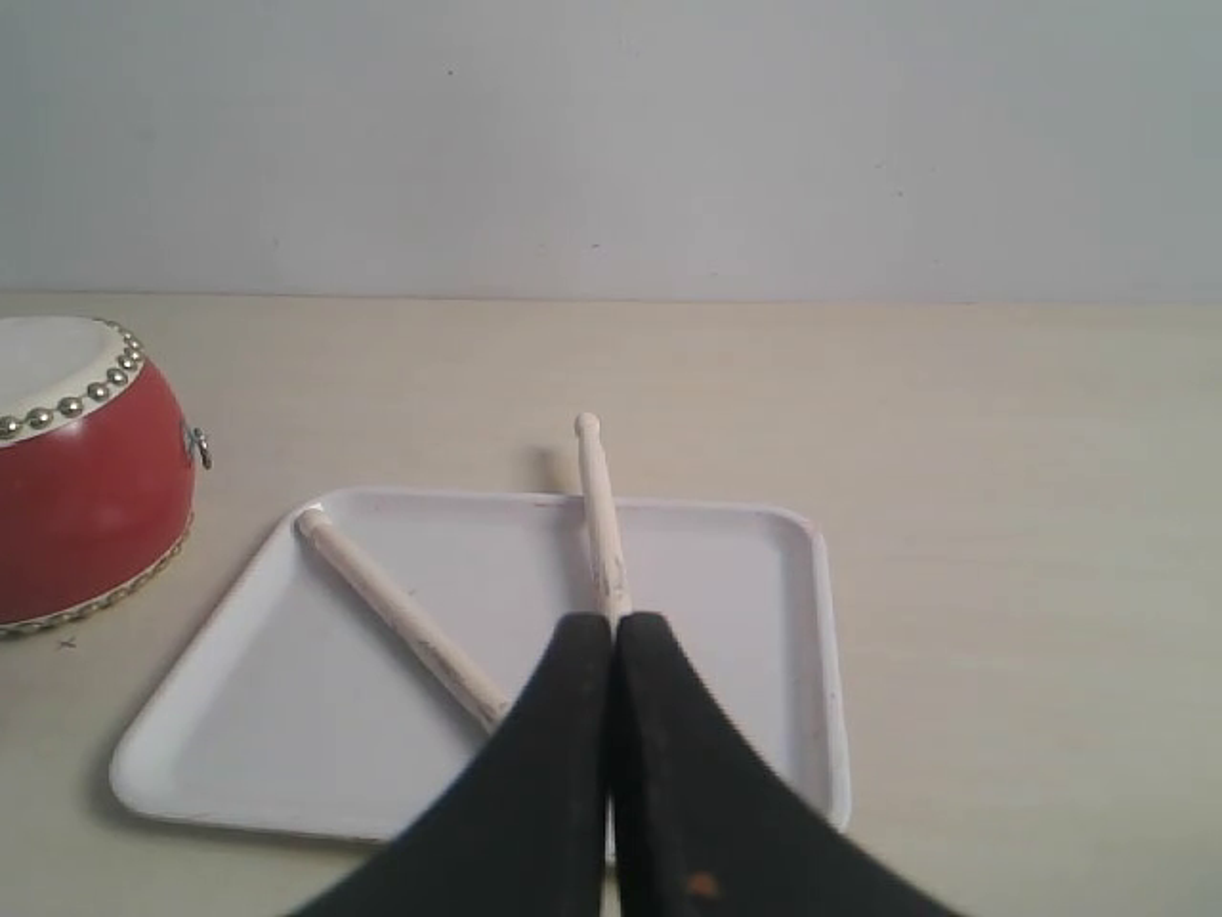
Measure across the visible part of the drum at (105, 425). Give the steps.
Real size ≈ 12.0 cm
Edge pixels: (105, 321), (105, 606)
Apparent size = 606 − 321 = 285 px
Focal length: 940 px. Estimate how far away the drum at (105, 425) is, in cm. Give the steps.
Depth = focal length × real size / apparent size = 940 × 12.0 / 285 = 39.6 cm
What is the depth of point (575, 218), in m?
0.65
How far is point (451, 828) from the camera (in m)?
0.07
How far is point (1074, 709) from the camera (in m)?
0.35
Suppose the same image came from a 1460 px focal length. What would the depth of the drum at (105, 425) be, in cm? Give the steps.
Depth = focal length × real size / apparent size = 1460 × 12.0 / 285 = 61.5 cm
